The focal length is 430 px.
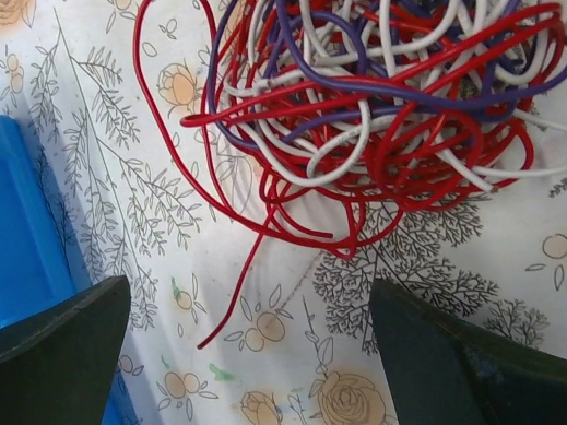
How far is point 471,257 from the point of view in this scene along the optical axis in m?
0.142

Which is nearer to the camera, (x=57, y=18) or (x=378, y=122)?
(x=378, y=122)

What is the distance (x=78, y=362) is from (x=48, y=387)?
0.58 inches

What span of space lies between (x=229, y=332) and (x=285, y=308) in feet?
0.095

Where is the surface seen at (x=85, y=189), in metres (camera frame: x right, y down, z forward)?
(-0.095, -0.011, 0.200)

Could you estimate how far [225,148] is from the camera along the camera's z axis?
0.560ft

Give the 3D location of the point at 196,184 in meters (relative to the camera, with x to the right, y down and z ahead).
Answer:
(-0.035, -0.011, 0.171)

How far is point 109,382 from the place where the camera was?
4.82 inches

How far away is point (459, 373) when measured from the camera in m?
0.086

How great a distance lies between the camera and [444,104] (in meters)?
0.089

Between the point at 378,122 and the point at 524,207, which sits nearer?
the point at 378,122

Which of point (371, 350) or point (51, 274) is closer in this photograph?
point (371, 350)

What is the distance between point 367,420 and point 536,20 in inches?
5.41

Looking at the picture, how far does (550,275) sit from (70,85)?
0.208m

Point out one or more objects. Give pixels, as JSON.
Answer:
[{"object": "cables", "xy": [394, 92]}]

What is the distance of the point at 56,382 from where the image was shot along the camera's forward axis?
8.8 cm

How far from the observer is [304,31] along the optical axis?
102 mm

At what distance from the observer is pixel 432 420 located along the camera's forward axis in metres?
0.098
